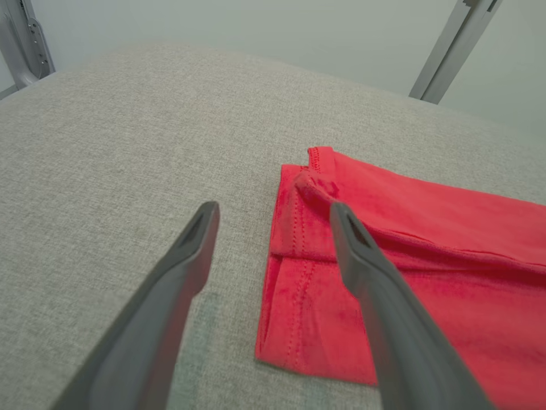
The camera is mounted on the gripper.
I want the one farther from the camera, the garment at (471, 257) or the spot at pixel (73, 140). Answer in a sentence.
=> Between the garment at (471, 257) and the spot at pixel (73, 140), the greater distance from the camera belongs to the spot at pixel (73, 140).
For this image, determine the depth of the spot at pixel (410, 140). Answer in a sentence.
=> From where the picture was taken, the spot at pixel (410, 140) is about 10.6 inches away.
please estimate depth for the spot at pixel (427, 167)
Answer in a sentence.
=> The distance between the lens and the spot at pixel (427, 167) is 9.6 inches.
Say the depth of the spot at pixel (157, 201). Answer in a sentence.
=> The spot at pixel (157, 201) lies at roughly 6.7 inches from the camera.
What margin of depth does the spot at pixel (153, 114) have over the spot at pixel (151, 165)? Answer in a sentence.
=> Relative to the spot at pixel (151, 165), the spot at pixel (153, 114) is further back by 1.6 inches.
Are the camera and the spot at pixel (36, 313) separated by more than 10 inches? (yes/no)
=> No.
